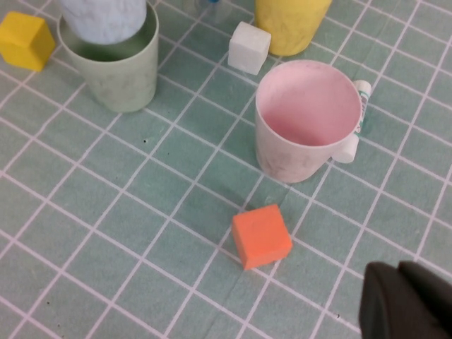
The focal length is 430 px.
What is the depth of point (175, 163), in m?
0.391
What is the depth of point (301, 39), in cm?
42.6
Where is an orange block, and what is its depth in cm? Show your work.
Position in the image: (262, 236)
Edge pixels: (253, 209), (270, 263)
Span in the image = sqrt((270 - 253)^2 + (263 - 209)^2) = 57 px
Real span: about 4.7 cm
Depth = focal length * real span / span in the image = 430 * 4.7 / 57 = 35.5 cm
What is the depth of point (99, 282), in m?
0.343
